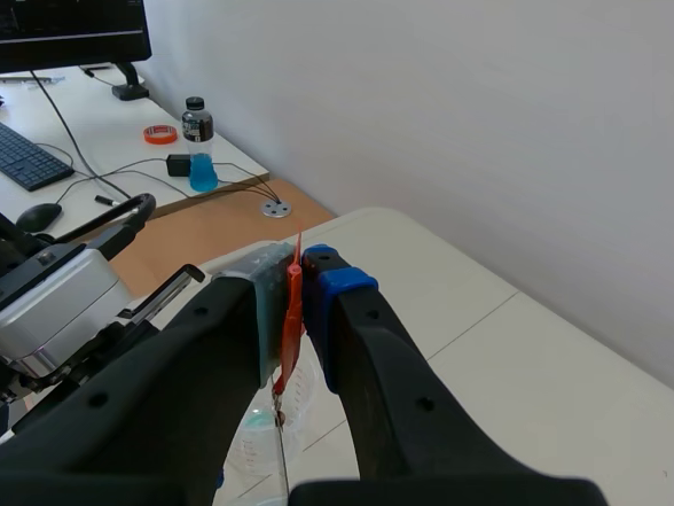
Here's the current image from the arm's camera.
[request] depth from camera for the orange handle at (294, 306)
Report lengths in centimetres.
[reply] Relative to the camera, the orange handle at (294, 306) sits at a depth of 12.0 centimetres.
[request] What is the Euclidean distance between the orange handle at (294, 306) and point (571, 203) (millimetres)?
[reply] The segment joining the orange handle at (294, 306) and point (571, 203) has a length of 647 millimetres.
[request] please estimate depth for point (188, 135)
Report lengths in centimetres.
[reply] The camera sees point (188, 135) at a depth of 104.7 centimetres.
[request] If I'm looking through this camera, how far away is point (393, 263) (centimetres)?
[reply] Point (393, 263) sits 63.9 centimetres from the camera.
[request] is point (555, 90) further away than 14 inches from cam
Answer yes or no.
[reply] yes
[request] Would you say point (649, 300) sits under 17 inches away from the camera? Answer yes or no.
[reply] no
